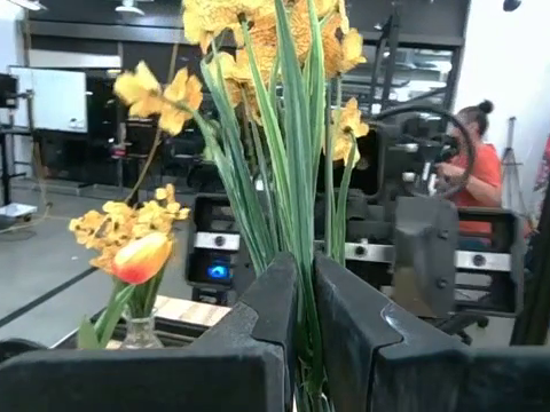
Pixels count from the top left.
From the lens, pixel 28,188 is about 508 centimeters away.
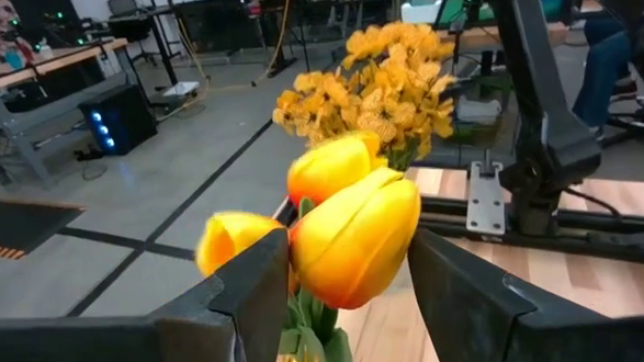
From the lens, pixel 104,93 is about 309 centimeters away.
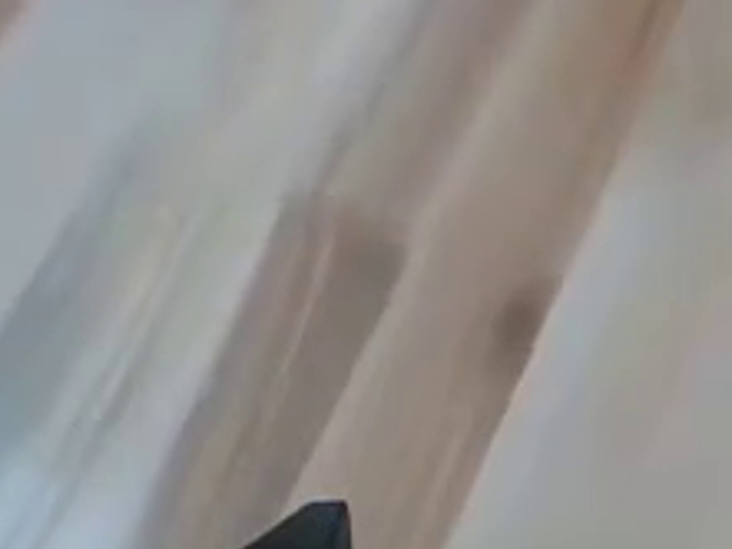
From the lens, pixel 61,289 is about 30 centimeters away.
